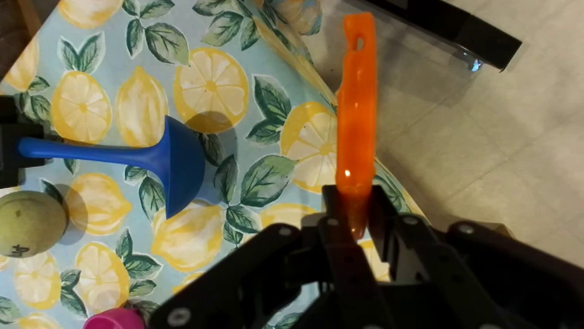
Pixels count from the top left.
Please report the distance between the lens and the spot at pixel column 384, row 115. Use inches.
39.1 in
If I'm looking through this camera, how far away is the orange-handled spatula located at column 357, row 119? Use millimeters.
146 mm
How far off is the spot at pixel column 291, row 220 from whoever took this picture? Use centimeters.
29.6 cm
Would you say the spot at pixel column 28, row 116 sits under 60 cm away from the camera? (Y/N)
Y
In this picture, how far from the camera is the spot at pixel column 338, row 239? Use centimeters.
11.6 cm
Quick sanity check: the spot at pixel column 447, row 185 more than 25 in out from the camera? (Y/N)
Y
